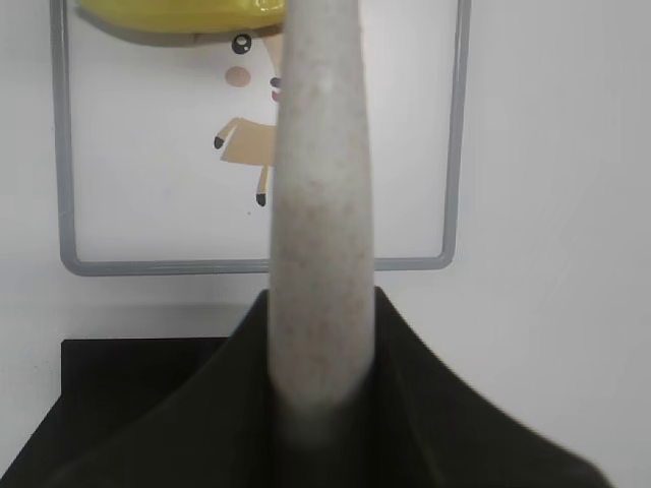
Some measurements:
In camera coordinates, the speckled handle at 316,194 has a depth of 7.6 cm.
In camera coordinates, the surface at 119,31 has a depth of 25.9 cm.
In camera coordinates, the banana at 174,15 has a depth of 23.7 cm.
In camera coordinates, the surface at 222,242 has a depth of 28.1 cm.
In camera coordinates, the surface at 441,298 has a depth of 30.8 cm.
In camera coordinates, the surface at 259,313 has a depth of 10.3 cm.
